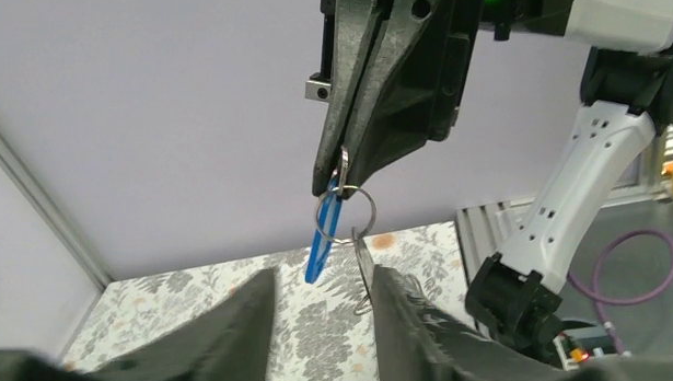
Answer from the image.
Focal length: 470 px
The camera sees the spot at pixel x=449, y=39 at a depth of eight inches.
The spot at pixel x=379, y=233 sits thirty-four inches from the camera.
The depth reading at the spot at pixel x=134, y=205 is thirty-four inches.
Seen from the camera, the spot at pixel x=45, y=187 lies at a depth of thirty-four inches.
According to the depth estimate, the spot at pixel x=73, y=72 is twenty-nine inches from the camera.
